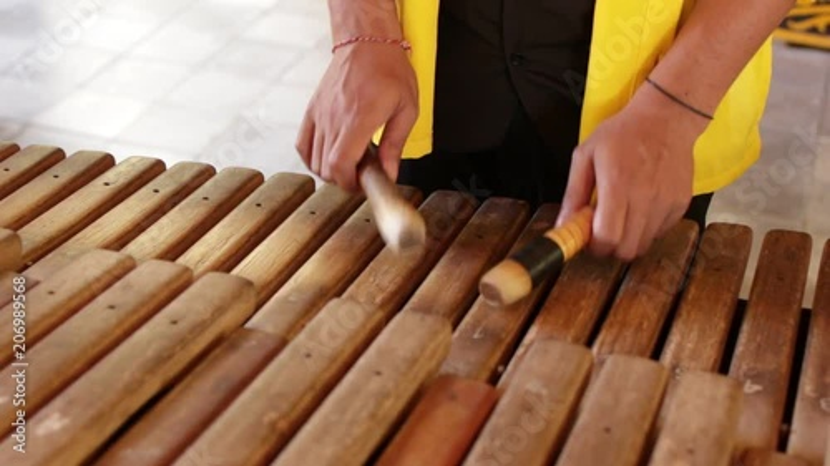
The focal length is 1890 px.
How far is it from the red beaded bracelet at (374, 40) over to the mallet at (537, 261)? Give it in meters.
Answer: 0.28
Identify the one closer to the camera: the mallet at (537, 261) or the spot at pixel (541, 131).
Answer: mallet at (537, 261)
how far away is the red beaded bracelet at (374, 40) from the camera in this shot
Give it in meters.
Answer: 1.60
Identify the one closer to the camera: the spot at pixel (447, 9) or the spot at pixel (233, 317).
Answer: spot at pixel (233, 317)
Give me the range from the camera to the spot at pixel (166, 286). Give it in meters.
Answer: 1.48
